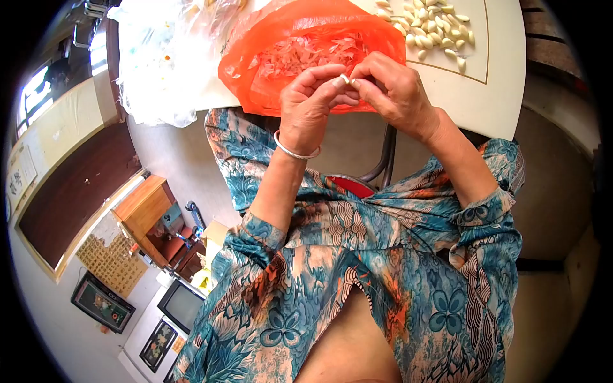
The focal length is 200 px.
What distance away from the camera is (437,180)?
29.0 cm

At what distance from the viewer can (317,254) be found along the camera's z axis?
23.9cm

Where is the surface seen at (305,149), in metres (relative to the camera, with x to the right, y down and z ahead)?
(-0.002, -0.058, 0.248)

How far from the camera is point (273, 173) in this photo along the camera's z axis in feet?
0.851

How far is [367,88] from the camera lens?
18.8 cm

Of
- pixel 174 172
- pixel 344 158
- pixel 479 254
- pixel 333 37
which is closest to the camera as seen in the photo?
pixel 479 254

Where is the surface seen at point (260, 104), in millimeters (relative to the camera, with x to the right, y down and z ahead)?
(-79, -155, 305)

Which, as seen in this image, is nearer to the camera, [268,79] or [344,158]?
[268,79]

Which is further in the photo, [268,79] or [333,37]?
[268,79]

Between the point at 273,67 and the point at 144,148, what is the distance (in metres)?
2.438

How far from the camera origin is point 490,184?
171 mm

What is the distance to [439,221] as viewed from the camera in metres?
0.285

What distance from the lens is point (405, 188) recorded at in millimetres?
340

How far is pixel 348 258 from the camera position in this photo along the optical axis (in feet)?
0.683

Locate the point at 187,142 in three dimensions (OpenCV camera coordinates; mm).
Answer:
(-885, -390, 1227)

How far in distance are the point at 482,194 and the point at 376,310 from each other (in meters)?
0.198

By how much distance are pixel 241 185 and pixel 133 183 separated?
267.7cm

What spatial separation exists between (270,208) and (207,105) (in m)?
0.314

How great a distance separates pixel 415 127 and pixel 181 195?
2.319 m

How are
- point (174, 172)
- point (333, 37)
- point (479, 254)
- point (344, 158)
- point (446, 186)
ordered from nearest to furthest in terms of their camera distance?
point (479, 254), point (333, 37), point (446, 186), point (344, 158), point (174, 172)

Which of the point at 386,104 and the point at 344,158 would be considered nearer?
the point at 386,104

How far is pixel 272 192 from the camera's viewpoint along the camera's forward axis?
269mm

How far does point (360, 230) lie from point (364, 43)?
0.967ft
